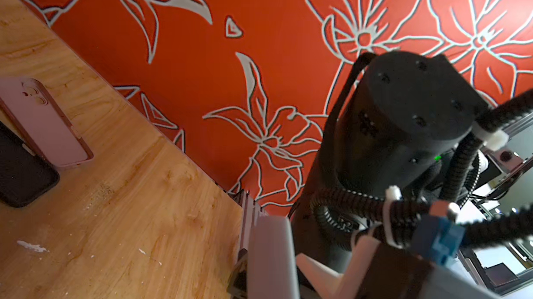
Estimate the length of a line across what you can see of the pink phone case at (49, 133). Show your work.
Real span ≈ 15.4 cm
Opposite edges: (8, 77), (74, 166)
Span in the image = sqrt((74 - 8)^2 + (166 - 77)^2) = 111 px
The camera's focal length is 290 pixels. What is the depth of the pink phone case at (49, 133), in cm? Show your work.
Distance = focal length * real span / span in the image = 290 * 15.4 / 111 = 40.2 cm
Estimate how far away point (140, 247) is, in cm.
44.6
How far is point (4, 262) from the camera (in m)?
0.302
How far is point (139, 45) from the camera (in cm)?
64.7
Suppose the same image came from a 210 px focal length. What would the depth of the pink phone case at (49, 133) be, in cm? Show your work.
Distance = focal length * real span / span in the image = 210 * 15.4 / 111 = 29.1 cm
